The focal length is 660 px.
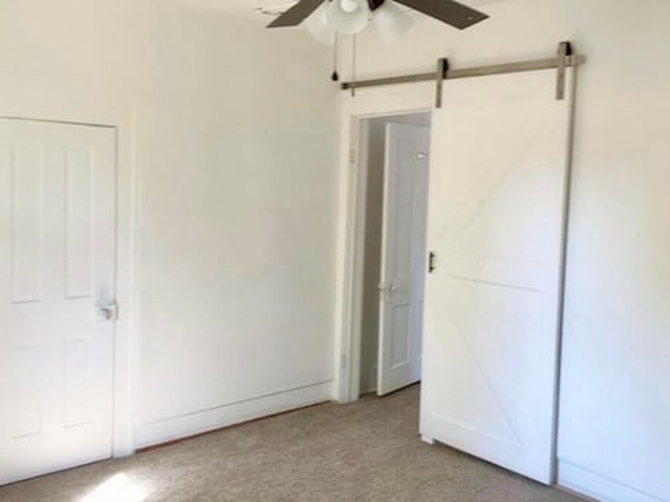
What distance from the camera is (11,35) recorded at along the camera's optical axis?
11.1ft

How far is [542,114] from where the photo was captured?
3461 millimetres

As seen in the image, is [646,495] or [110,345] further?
[110,345]

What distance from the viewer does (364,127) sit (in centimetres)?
477

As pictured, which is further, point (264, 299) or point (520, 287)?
point (264, 299)

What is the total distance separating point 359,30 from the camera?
2368mm

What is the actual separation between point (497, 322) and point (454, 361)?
41 centimetres

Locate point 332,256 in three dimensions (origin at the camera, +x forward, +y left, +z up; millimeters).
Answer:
(4854, 19, -39)

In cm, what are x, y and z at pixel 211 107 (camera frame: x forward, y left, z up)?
(412, 76, 88)

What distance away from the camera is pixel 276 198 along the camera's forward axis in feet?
14.7

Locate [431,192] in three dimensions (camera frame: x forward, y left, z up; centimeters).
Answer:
(404, -59, 36)

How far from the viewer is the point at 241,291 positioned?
439 centimetres

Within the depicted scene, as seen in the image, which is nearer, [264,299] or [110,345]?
[110,345]

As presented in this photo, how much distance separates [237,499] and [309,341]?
1572mm

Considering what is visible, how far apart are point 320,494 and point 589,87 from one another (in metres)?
2.50

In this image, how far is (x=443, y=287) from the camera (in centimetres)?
403

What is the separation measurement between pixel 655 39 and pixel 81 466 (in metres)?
3.70

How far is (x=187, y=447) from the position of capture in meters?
4.05

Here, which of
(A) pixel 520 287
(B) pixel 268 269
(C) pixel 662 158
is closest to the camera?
(C) pixel 662 158

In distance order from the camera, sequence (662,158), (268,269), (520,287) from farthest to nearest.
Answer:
(268,269) → (520,287) → (662,158)

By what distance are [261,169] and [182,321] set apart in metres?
1.10

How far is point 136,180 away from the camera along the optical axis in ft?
12.6

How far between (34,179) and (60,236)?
323 millimetres
